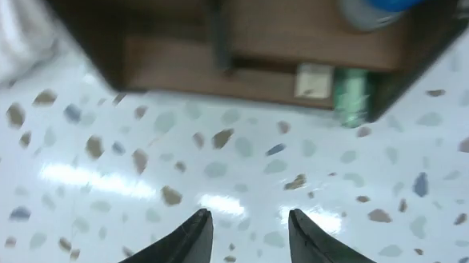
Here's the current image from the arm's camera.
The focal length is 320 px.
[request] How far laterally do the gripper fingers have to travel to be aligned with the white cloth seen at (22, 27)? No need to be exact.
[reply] From here, 16 cm left.
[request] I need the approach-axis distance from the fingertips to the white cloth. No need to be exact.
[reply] 14 cm in the pointing direction.
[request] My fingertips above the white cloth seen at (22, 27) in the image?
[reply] No.
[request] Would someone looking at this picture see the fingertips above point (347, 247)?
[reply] Yes.
